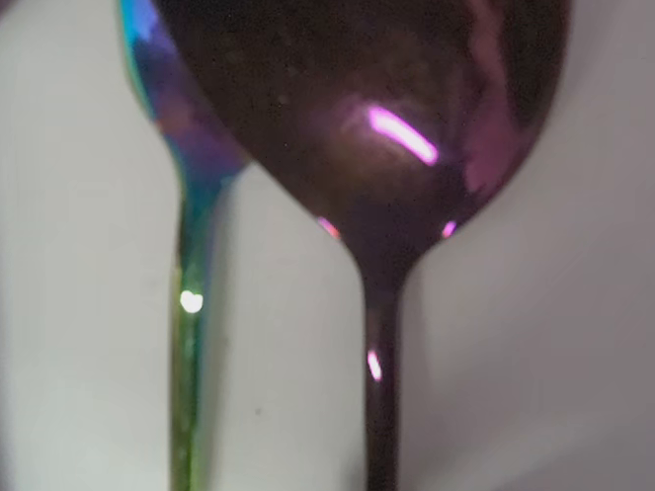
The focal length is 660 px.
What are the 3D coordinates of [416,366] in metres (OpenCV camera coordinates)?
(0.012, 0.014, 0.085)

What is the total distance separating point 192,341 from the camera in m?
0.094

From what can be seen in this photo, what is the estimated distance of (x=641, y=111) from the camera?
0.063m

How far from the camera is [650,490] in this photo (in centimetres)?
8.3

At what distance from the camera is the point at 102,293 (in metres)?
0.098

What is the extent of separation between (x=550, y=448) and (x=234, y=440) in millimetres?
45

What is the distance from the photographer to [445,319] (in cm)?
8.1

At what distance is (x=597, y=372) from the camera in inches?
3.08

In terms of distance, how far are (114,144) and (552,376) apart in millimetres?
61

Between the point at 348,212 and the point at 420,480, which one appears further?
the point at 420,480

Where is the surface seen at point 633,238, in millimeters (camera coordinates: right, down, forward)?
(33, -1, 69)

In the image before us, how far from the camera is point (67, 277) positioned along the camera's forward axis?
0.322 ft

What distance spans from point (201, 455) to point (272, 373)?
0.067ft

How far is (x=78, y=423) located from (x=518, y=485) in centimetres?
6.8

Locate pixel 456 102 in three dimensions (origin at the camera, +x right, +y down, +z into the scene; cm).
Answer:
(1.3, -1.3, 6.1)

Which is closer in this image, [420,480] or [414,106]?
[414,106]

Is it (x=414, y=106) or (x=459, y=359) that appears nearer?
(x=414, y=106)

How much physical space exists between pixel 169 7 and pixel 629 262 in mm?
54

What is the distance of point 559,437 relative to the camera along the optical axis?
84 millimetres

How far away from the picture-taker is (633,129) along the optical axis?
0.064 m

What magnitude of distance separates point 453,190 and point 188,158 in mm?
31
